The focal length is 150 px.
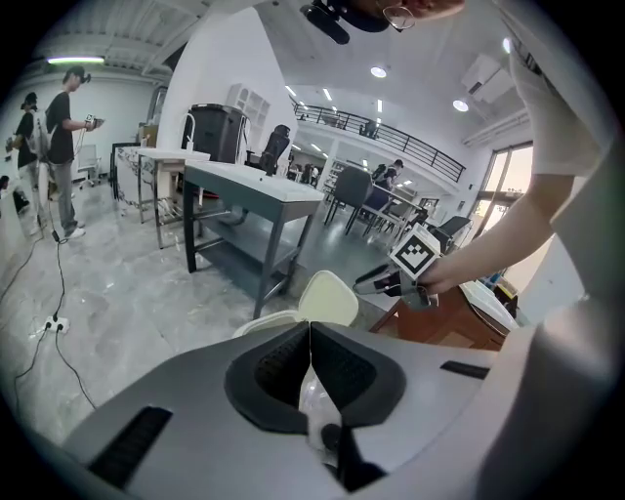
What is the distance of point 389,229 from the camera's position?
129.22 inches

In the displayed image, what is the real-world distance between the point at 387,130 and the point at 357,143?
1409 mm

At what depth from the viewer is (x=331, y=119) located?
486.6cm

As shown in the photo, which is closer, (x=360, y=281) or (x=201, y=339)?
(x=360, y=281)

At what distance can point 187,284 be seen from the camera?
32.72 inches

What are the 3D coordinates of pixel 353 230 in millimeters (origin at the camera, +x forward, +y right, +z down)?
(2236, 669, -301)

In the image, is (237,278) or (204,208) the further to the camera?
(204,208)

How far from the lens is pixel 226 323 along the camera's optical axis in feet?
2.438

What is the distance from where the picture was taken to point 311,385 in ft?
2.100

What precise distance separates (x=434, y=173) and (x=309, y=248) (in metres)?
6.496

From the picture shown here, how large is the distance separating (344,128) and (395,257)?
6.986m

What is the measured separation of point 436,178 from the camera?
173.92 inches

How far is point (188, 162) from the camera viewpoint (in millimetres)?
584

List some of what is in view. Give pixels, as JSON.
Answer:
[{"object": "lid", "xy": [327, 298]}]

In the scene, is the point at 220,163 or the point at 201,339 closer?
the point at 201,339

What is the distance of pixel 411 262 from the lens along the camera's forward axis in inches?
9.25

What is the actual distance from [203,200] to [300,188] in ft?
4.151

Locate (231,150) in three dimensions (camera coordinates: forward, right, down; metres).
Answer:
(1.395, -0.902, -1.150)
